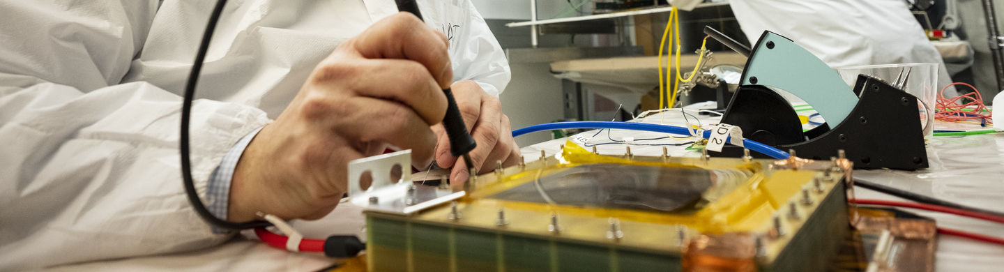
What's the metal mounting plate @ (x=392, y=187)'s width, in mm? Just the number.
34
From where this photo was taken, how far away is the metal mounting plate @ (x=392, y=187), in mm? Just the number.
414
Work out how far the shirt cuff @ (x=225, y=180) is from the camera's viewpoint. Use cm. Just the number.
48
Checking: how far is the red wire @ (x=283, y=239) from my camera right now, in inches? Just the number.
18
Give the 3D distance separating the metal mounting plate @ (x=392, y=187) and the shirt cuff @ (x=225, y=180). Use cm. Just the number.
14
